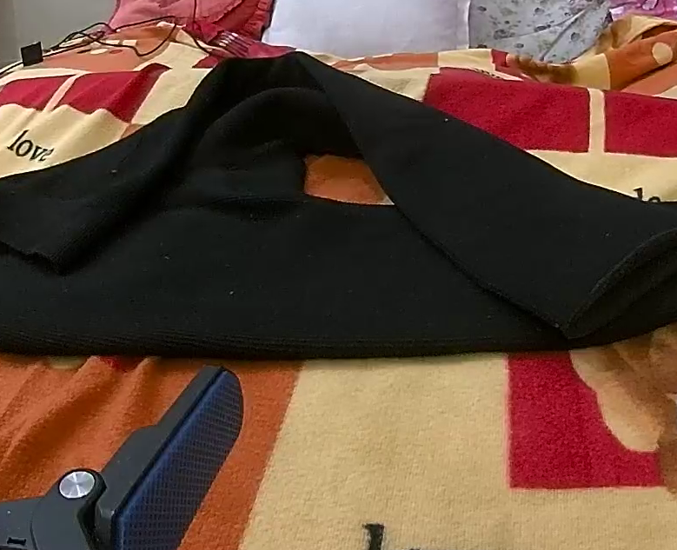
Relative to the camera, point (352, 540) sits at a depth of 153mm.
The depth of point (367, 402) is 200mm.
Looking through the camera, point (600, 512) is about 148mm away.
Point (194, 356) sits 221mm from the camera.
Relative to the camera, point (70, 387) sits at a depth of 204mm.
